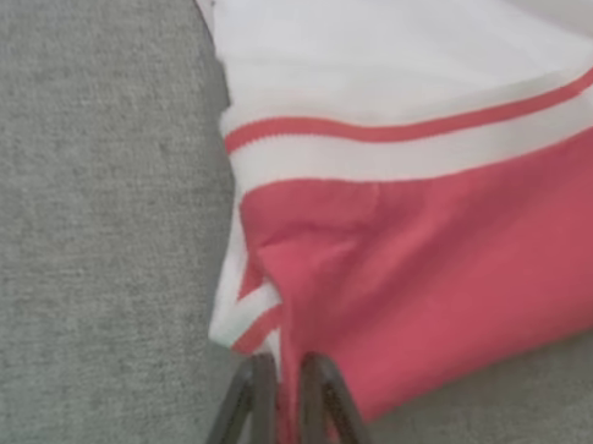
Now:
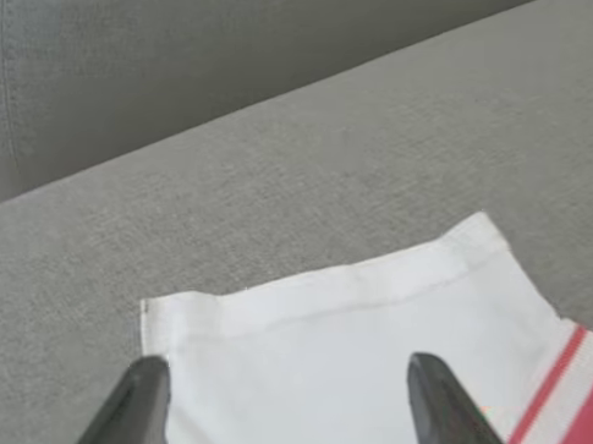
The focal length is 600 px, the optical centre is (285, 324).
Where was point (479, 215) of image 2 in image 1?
out of view
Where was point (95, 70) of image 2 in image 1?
out of view
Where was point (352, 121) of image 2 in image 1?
out of view
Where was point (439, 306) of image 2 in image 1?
out of view
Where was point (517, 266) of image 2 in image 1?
out of view
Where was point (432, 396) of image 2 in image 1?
on the gripper
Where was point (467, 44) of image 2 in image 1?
out of view
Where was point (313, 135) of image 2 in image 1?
out of view
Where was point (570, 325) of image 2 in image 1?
out of view
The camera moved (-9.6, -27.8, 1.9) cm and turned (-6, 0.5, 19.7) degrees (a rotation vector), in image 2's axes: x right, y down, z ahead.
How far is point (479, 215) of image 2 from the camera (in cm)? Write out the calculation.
Same point in image 1: out of view, so can't triangulate
Depth ≈ 22.9 cm
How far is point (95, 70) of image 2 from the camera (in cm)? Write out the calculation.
Same point in image 1: out of view, so can't triangulate
Depth ≈ 35.7 cm
